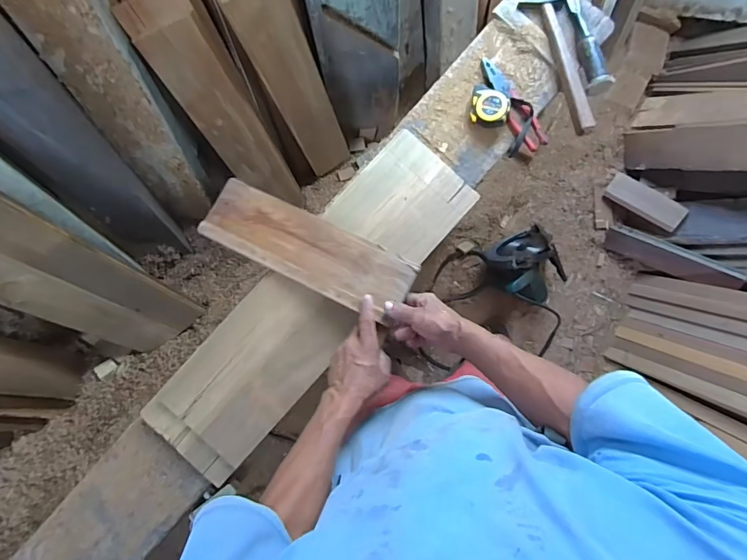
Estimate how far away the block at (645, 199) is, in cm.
135.7
